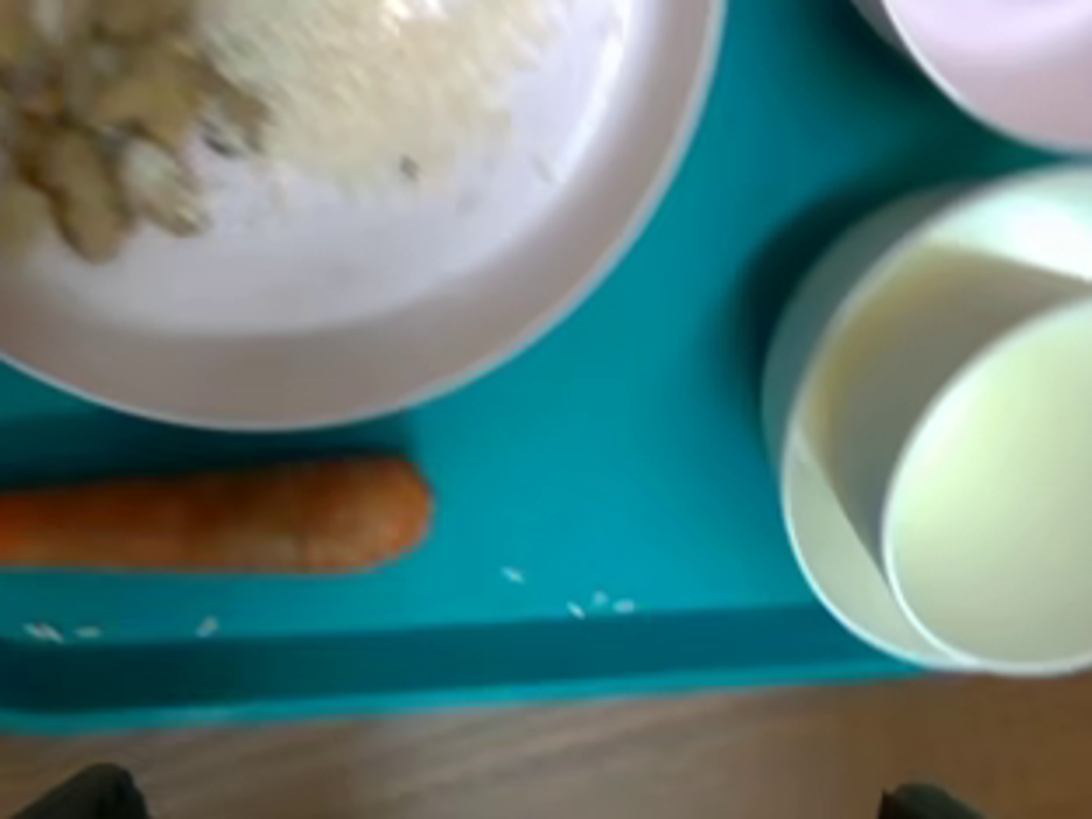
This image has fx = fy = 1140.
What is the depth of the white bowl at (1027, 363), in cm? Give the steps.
Actual size ≈ 9.8 cm
Endpoints: (1027, 176), (1027, 670)
Apparent size = 670 - 176 = 494 px
Depth = focal length × actual size / apparent size = 1140 × 9.8 / 494 = 22.6 cm
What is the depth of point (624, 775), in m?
0.331
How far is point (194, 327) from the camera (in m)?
0.254
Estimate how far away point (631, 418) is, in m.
0.284
